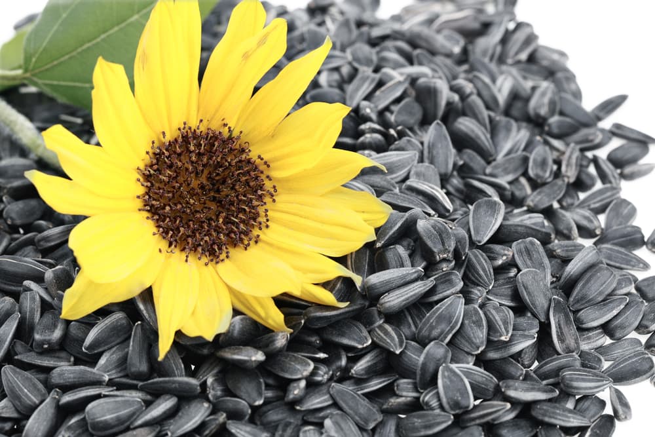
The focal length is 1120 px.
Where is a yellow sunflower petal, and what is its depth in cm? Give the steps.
Pixel: (77, 197)
Edge pixels: (25, 176), (137, 209)
Span in the image = √((137 − 25)² + (209 − 176)²) = 117 px
Actual span ≈ 2.0 cm
Distance from the camera = focal length × actual span ÷ span in the image = 1120 × 2.0 ÷ 117 = 19.1 cm
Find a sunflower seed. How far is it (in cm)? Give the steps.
Pixel: (558, 415)
Edge pixels: (530, 408), (591, 423)
Span in the image = √((591 − 530)² + (423 − 408)²) = 63 px
Actual span ≈ 1.1 cm
Distance from the camera = focal length × actual span ÷ span in the image = 1120 × 1.1 ÷ 63 = 19.6 cm
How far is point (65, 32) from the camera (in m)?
0.25
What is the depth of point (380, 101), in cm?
25.1
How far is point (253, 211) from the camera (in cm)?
21.0
